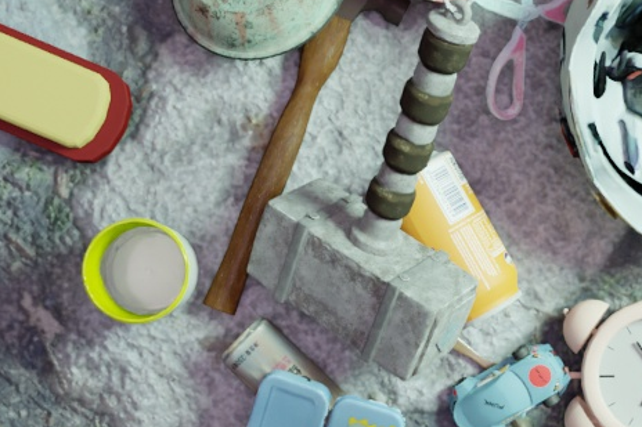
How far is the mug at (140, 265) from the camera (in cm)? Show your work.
Edge pixels: (81, 269), (198, 269)
True size ≈ 9.5 cm
Size in the image = 198 - 81 = 117 px
Focal length ≈ 1270 px
Distance = focal length * true size / size in the image = 1270 * 9.5 / 117 = 103.1 cm
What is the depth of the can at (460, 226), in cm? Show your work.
Edge pixels: (430, 158), (512, 301)
True size ≈ 14.1 cm
Size in the image = sqrt((512 - 430)^2 + (301 - 158)^2) = 165 px
Distance = focal length * true size / size in the image = 1270 * 14.1 / 165 = 108.5 cm
